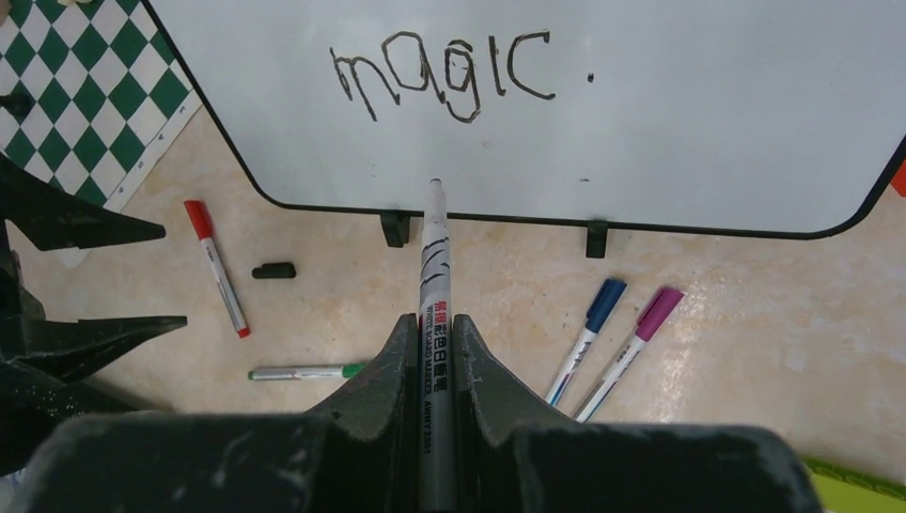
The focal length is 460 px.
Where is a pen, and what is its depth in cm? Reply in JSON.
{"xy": [197, 208], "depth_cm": 43.4}
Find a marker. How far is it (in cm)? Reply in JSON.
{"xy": [668, 296], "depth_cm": 31.9}
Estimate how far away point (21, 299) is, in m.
0.254
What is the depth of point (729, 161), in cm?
25.6
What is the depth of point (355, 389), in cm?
8.5
